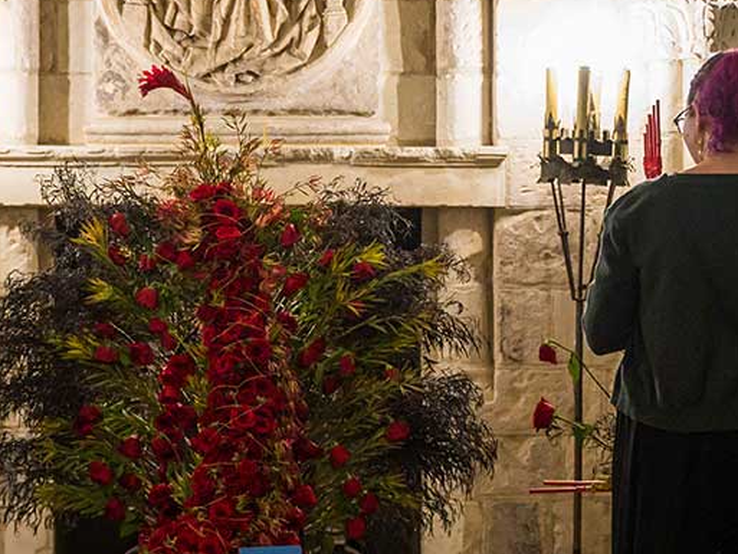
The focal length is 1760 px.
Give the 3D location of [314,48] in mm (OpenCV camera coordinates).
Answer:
(-216, -899, 6916)

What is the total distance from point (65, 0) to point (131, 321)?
2651mm

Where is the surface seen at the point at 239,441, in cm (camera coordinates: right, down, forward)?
(-30, 38, 409)

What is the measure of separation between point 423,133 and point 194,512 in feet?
10.2

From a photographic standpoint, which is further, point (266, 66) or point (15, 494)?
point (266, 66)

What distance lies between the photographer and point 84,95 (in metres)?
6.84

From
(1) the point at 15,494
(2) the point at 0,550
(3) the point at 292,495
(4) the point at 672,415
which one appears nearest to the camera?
(4) the point at 672,415

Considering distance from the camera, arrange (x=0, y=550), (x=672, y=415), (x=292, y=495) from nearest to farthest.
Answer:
(x=672, y=415) → (x=292, y=495) → (x=0, y=550)

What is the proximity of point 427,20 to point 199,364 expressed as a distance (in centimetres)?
301

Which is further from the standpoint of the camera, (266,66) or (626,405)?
(266,66)

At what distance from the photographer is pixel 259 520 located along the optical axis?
164 inches

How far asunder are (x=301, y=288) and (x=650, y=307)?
1242 mm

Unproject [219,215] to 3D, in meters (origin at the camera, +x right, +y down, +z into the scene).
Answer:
(-0.36, -0.15, 4.23)

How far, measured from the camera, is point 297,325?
14.4 feet

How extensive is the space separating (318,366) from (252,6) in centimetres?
277

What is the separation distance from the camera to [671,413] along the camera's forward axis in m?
3.35

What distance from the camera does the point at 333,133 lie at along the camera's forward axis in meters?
6.85

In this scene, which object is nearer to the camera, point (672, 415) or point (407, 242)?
point (672, 415)

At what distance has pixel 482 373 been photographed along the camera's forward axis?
6816 millimetres

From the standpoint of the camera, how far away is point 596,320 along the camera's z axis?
11.4 ft

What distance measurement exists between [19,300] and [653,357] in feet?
7.34

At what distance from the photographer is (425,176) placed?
6.70 metres

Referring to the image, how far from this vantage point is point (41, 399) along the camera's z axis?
4.92 meters
